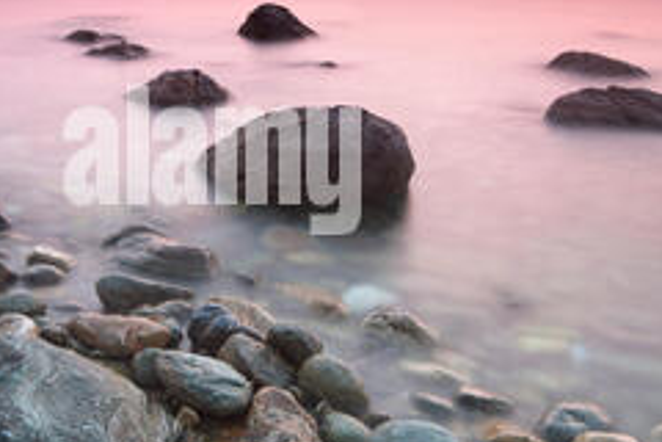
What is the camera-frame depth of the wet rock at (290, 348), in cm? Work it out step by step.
Edge pixels: (271, 325), (311, 357)
Actual size across the view ≈ 19.5 cm
Size in the image = √((311 − 271)² + (357 − 325)²) = 51 px
Focal length ≈ 820 px
Distance from the camera = focal length × actual size ÷ size in the image = 820 × 19.5 ÷ 51 = 313.5 cm
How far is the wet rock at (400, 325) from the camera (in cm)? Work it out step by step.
Edge pixels: (364, 320), (437, 340)
Actual size across the view ≈ 34.3 cm
Size in the image = √((437 − 364)² + (340 − 320)²) = 76 px
Distance from the camera = focal length × actual size ÷ size in the image = 820 × 34.3 ÷ 76 = 370.1 cm
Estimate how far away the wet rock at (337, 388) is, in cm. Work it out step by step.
Edge pixels: (296, 374), (370, 404)
Actual size across the view ≈ 29.2 cm
Size in the image = √((370 − 296)² + (404 − 374)²) = 80 px
Distance from the camera = focal length × actual size ÷ size in the image = 820 × 29.2 ÷ 80 = 299.3 cm
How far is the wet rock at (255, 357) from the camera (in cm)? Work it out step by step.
Edge pixels: (227, 339), (292, 385)
Actual size across the view ≈ 29.8 cm
Size in the image = √((292 − 227)² + (385 − 339)²) = 80 px
Distance from the camera = focal length × actual size ÷ size in the image = 820 × 29.8 ÷ 80 = 305.4 cm
